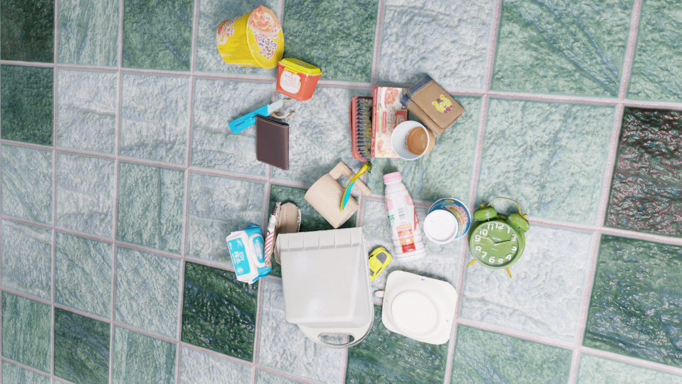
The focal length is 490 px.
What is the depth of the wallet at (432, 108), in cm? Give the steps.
Edges: (411, 86), (452, 123)
Actual size across the line of sight ≈ 11.7 cm
Apparent size = √((452 − 411)² + (123 − 86)²) = 55 px
Distance = focal length × actual size ÷ apparent size = 490 × 11.7 ÷ 55 = 104.2 cm
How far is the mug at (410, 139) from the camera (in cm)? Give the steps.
Edges: (390, 140), (434, 140)
Actual size across the line of sight ≈ 9.3 cm
Apparent size = 434 − 390 = 44 px
Distance = focal length × actual size ÷ apparent size = 490 × 9.3 ÷ 44 = 103.6 cm
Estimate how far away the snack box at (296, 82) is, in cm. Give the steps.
Edges: (277, 63), (318, 80)
Actual size across the line of sight ≈ 10.2 cm
Apparent size = √((318 − 277)² + (80 − 63)²) = 44 px
Distance = focal length × actual size ÷ apparent size = 490 × 10.2 ÷ 44 = 113.6 cm
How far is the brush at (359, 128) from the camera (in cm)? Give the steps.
Edges: (361, 95), (360, 161)
Actual size across the line of sight ≈ 14.7 cm
Apparent size = √((361 − 360)² + (161 − 95)²) = 66 px
Distance = focal length × actual size ÷ apparent size = 490 × 14.7 ÷ 66 = 109.1 cm
